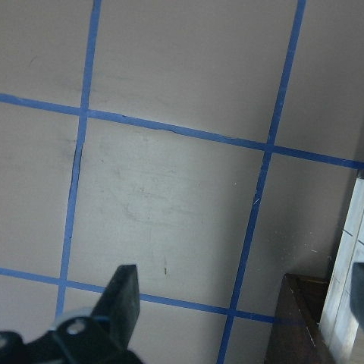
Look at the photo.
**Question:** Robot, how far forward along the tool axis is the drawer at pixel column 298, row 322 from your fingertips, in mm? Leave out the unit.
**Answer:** 207

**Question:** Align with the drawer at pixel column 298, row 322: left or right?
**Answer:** right

